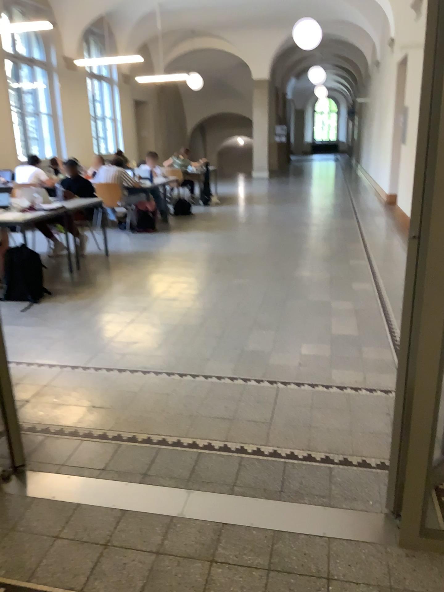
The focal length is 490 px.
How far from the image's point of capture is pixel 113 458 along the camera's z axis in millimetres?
2359

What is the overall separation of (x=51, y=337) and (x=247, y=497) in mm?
2287

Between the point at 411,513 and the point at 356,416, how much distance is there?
0.89m

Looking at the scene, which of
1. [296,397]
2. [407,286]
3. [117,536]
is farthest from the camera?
[296,397]

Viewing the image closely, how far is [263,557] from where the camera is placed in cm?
176

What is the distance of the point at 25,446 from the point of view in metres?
2.43

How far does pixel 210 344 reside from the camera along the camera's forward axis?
3604mm

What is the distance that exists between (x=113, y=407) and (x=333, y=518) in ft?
4.52

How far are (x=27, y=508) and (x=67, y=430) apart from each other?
546 mm

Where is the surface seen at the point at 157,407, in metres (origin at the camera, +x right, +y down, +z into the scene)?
(-0.36, 0.66, 2.78)

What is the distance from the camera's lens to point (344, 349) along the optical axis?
3.46 m

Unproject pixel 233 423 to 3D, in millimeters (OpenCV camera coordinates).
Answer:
(66, 707, 2605)

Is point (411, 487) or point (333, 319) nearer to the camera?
point (411, 487)

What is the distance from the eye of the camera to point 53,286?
16.0 ft

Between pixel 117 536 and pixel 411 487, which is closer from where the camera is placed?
pixel 411 487

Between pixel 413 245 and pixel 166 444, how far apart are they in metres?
1.53

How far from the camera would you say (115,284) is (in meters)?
4.93

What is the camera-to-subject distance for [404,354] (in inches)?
67.6

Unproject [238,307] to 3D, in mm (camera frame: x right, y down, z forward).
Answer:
(150, 157, 4293)

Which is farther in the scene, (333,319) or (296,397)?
(333,319)

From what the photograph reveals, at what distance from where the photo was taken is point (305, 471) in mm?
2193

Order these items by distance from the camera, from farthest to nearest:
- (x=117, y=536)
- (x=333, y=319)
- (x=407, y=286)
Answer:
1. (x=333, y=319)
2. (x=117, y=536)
3. (x=407, y=286)

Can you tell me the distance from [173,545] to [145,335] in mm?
2108
